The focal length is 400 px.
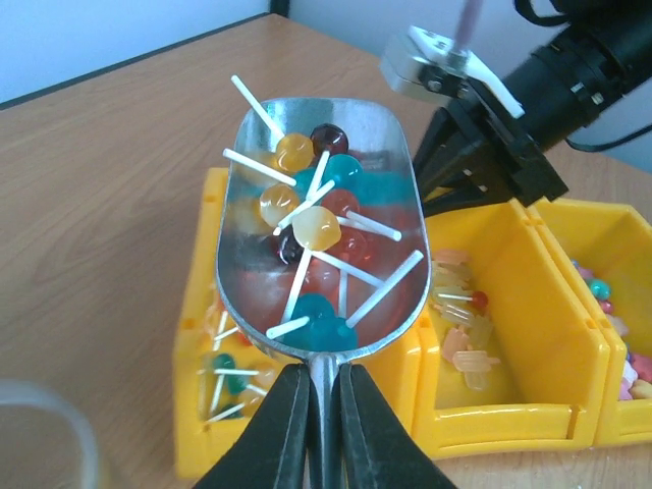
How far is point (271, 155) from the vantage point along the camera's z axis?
5.34 inches

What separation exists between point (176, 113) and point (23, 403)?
0.328 meters

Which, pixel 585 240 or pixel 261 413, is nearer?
pixel 261 413

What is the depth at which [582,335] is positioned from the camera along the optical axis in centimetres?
23.7

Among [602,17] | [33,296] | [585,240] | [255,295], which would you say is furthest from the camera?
[585,240]

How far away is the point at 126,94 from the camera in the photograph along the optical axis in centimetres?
45.5

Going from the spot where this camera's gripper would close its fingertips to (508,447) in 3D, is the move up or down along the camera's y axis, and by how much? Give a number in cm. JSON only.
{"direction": "down", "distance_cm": 7.9}

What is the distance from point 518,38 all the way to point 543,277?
1.649ft

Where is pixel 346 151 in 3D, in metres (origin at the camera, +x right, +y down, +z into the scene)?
(0.009, -0.033, 0.137)

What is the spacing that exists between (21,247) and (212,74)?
33.4 centimetres

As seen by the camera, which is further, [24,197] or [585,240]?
[585,240]

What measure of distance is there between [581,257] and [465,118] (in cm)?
21.6

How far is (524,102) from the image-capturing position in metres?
0.242

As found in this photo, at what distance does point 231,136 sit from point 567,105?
0.322 meters

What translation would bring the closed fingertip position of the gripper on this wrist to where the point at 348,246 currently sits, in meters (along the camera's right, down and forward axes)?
(0.007, -0.035, 0.027)

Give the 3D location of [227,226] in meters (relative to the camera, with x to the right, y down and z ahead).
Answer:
(-0.026, -0.006, 0.112)

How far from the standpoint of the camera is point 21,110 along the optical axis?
1.312ft

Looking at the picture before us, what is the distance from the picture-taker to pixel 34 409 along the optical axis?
0.731ft

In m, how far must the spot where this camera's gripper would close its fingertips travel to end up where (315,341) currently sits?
0.013

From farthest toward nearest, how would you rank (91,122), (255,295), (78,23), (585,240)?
(78,23) → (91,122) → (585,240) → (255,295)

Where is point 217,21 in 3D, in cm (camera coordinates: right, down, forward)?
(-17.4, -37.4, 65.8)

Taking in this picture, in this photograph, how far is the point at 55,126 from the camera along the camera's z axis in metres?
0.392

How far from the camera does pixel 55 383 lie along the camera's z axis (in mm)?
234

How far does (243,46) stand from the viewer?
1.977 feet

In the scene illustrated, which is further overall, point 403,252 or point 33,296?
point 33,296

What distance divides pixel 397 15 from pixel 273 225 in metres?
0.689

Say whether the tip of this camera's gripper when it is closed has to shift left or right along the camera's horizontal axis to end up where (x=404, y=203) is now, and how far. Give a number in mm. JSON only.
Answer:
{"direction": "right", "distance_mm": 25}
